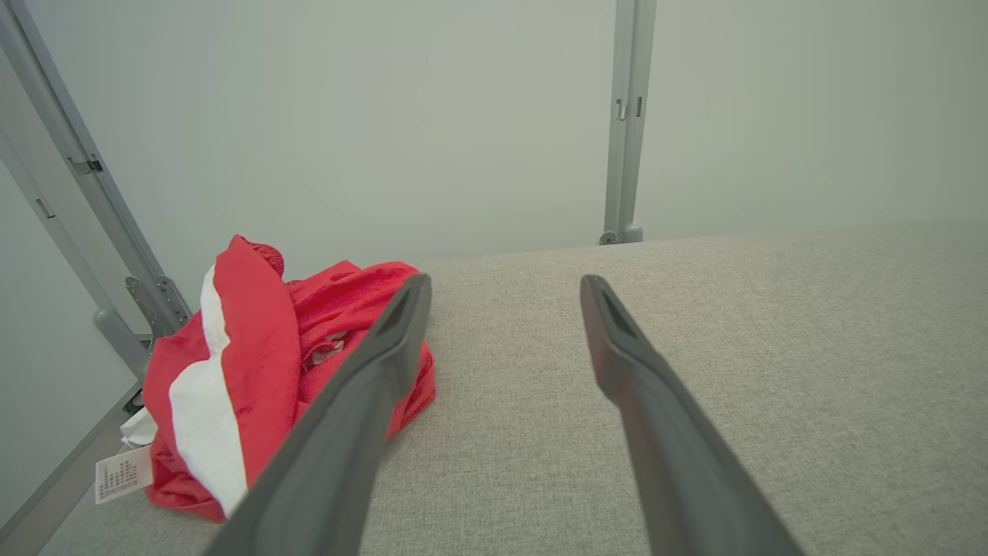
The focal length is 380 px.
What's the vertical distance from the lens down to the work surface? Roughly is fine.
The camera is at 9 inches.
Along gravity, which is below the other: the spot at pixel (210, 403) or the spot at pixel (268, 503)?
The spot at pixel (210, 403) is lower.
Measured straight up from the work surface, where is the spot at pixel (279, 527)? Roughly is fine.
Its height is 7 inches.
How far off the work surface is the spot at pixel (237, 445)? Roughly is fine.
It's 2 inches up.
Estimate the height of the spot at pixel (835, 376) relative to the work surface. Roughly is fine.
Its height is 0 inches.
